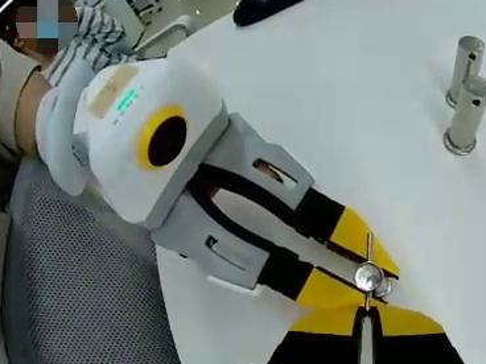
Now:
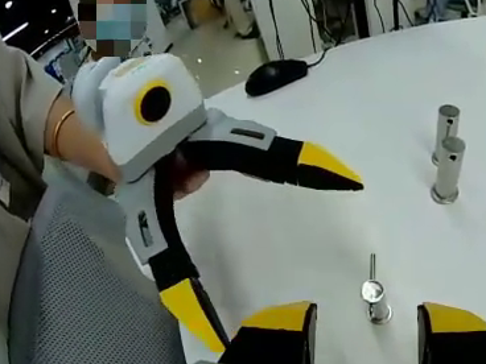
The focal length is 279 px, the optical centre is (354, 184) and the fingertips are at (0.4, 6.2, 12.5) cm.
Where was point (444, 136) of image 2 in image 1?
[464, 74]
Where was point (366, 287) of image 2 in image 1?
[361, 273]
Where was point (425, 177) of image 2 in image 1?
[438, 119]
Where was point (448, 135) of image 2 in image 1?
[469, 73]
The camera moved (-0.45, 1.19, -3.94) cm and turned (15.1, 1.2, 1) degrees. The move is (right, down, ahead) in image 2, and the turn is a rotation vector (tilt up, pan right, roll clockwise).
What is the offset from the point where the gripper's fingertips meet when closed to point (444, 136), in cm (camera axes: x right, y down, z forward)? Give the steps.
Same point in image 1: (464, 74)
Lens distortion: too large to triangulate
Depth ≈ 24.6 cm
Right of the camera ≈ 8.3 cm
Down from the camera ≈ -4.4 cm
From the fingertips = (right, down, depth) − fingertips = (8.3, -4.4, 24.6) − (0.4, 6.2, 12.5) = (7.9, -10.6, 12.1) cm
If I closed now, would that point be between the fingertips? no
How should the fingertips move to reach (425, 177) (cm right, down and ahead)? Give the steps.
Same point in image 1: (438, 119)
Lens distortion: too large to triangulate
Depth ≈ 26.9 cm
Right of the camera ≈ 7.0 cm
Down from the camera ≈ -0.7 cm
From the fingertips = (right, down, depth) − fingertips = (7.0, -0.7, 26.9) − (0.4, 6.2, 12.5) = (6.6, -6.9, 14.4) cm
If I closed now, would that point be between the fingertips? no
